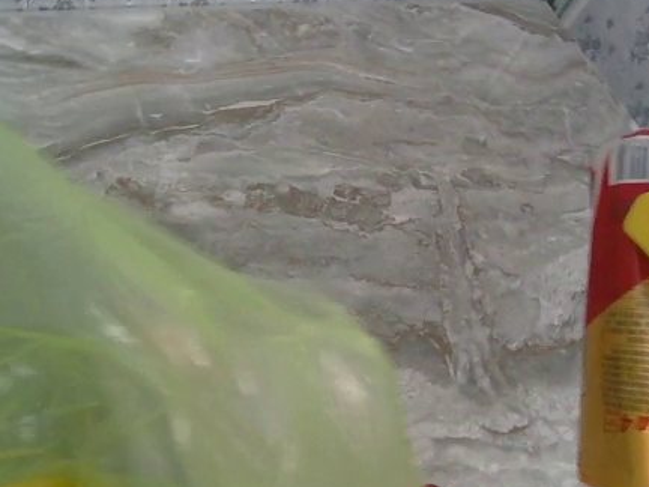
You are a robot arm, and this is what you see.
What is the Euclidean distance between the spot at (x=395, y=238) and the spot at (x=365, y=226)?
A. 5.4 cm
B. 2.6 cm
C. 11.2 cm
B.
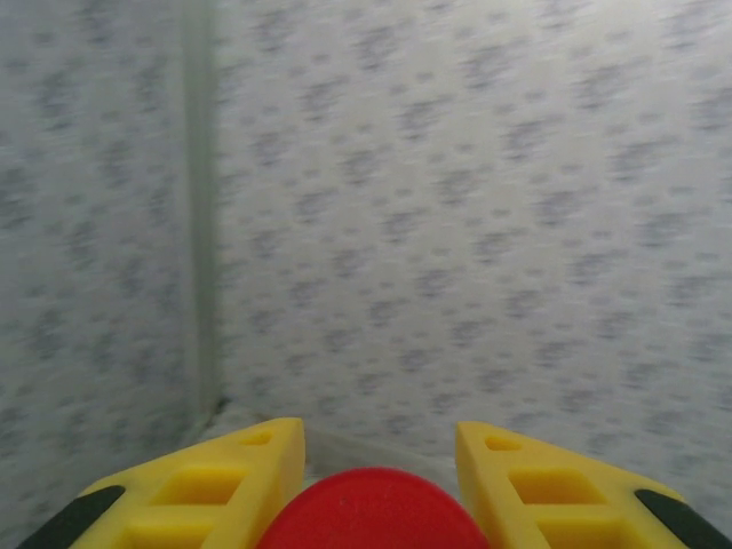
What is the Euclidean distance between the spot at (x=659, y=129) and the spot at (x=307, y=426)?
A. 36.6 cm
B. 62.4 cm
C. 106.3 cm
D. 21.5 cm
B.
